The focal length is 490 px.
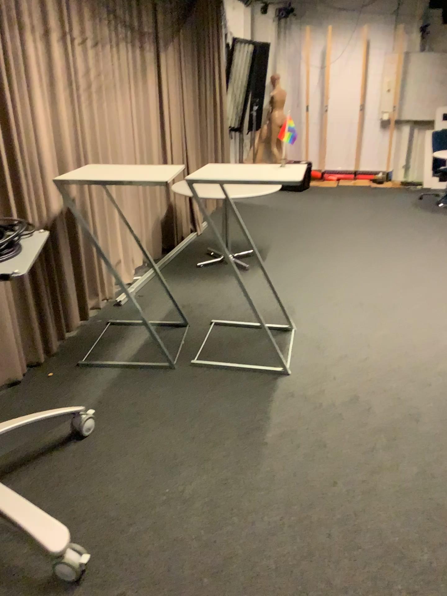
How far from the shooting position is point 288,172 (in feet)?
8.03

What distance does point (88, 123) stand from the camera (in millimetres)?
3305

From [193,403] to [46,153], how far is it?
1.67m

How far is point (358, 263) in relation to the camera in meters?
4.61

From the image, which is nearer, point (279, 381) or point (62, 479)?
point (62, 479)

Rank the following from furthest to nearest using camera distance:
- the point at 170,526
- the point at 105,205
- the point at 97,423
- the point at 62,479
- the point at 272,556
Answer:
the point at 105,205
the point at 97,423
the point at 62,479
the point at 170,526
the point at 272,556

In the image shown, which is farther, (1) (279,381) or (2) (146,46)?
(2) (146,46)

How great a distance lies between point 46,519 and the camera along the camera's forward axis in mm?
1665

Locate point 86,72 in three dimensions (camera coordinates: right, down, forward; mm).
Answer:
(-894, -1437, 3234)

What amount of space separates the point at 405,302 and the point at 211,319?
1478 millimetres

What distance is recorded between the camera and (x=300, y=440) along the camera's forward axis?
7.48ft

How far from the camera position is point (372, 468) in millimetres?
2109

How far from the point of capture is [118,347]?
314 cm

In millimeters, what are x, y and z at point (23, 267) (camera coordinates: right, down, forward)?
(-618, -74, 1532)

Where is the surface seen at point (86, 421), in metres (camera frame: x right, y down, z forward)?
(-0.64, 0.61, 2.31)

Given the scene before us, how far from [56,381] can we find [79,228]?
106 centimetres

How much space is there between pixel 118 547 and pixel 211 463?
53 centimetres

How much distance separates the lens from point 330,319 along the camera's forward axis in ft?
11.4

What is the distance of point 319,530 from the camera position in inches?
71.5

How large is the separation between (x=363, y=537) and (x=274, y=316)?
1.91 m

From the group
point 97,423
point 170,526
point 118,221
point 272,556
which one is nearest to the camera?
point 272,556

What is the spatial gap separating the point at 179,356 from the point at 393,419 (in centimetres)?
128

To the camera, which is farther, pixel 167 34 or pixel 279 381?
pixel 167 34
